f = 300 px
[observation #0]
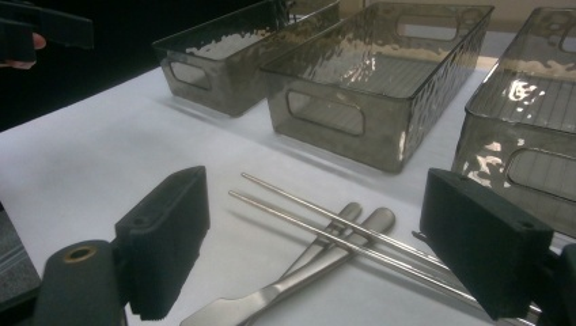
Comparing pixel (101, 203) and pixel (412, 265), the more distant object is pixel (101, 203).
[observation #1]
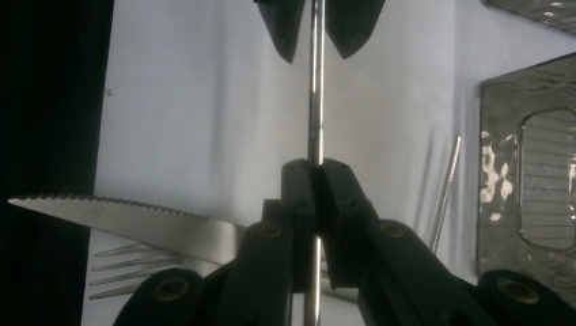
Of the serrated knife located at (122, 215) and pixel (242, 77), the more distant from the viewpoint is pixel (242, 77).
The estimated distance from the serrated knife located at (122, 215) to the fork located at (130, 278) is 3.7 cm.
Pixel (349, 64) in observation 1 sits 18.4 cm from the camera.
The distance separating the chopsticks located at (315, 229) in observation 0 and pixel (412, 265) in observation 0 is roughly 7.1 cm.
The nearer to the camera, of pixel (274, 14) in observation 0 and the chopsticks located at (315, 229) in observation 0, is the chopsticks located at (315, 229) in observation 0.
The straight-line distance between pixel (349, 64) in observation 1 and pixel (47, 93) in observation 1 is 15.7 cm.
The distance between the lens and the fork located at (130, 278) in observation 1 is 13.8 cm.
